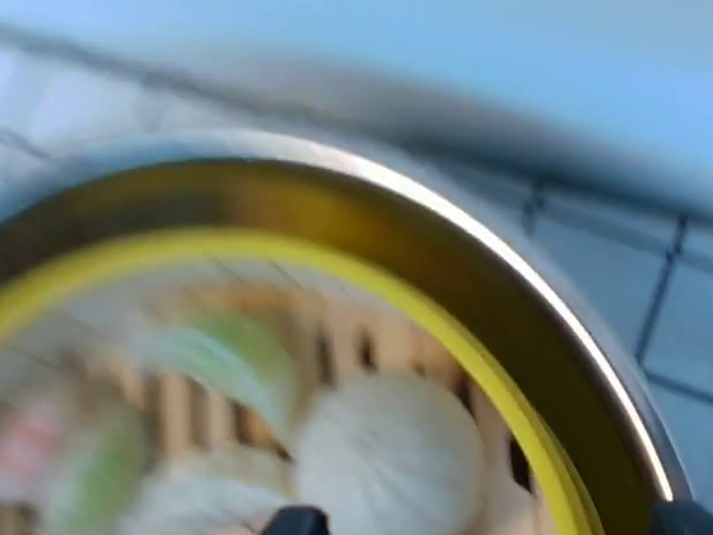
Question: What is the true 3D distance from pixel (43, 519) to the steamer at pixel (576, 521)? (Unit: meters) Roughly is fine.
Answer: roughly 0.18 m

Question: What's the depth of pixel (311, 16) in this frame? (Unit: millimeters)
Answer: roughly 280 mm

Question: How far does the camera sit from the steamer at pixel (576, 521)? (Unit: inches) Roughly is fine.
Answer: roughly 10 in

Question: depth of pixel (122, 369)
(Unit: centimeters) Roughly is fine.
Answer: roughly 33 cm

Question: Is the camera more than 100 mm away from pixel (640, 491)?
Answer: yes

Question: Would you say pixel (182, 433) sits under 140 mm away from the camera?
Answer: no

